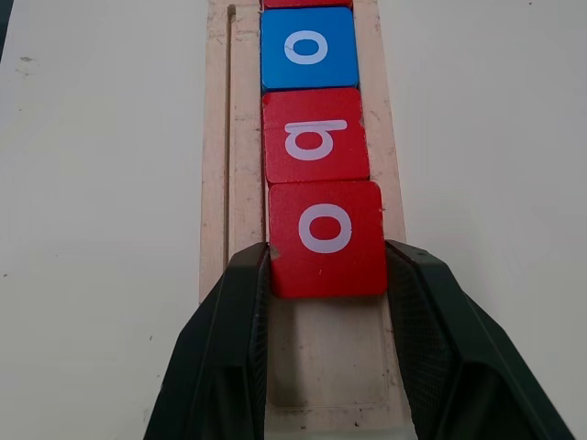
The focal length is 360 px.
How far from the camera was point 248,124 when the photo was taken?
4.57 inches

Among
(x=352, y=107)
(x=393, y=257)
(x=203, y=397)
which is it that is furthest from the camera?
(x=352, y=107)

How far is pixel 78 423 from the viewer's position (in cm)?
10.3

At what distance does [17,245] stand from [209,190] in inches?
2.60

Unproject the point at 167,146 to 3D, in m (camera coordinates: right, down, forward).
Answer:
(-0.041, -0.025, 0.123)

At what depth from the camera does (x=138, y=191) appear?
0.390 ft

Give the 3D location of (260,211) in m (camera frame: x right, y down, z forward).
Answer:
(-0.008, -0.003, 0.110)

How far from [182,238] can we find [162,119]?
1.71 inches

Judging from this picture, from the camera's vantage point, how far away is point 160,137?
0.124 m

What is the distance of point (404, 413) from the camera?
92 millimetres

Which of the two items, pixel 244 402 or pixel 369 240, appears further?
pixel 369 240

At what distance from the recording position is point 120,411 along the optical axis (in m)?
0.104

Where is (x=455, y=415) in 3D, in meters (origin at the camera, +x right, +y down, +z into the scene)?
(0.030, 0.035, 0.063)

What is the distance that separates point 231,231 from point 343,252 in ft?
0.118

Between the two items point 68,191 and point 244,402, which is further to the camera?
point 68,191

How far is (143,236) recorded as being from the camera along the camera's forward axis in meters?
0.115

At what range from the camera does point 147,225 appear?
116 millimetres

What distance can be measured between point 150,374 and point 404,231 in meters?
0.087

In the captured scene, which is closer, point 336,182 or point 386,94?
point 336,182

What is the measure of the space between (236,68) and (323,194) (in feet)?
0.194

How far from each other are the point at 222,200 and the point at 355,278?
0.046 m

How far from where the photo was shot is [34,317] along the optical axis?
11.1 cm

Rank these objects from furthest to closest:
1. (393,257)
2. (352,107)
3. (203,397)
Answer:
(352,107), (393,257), (203,397)
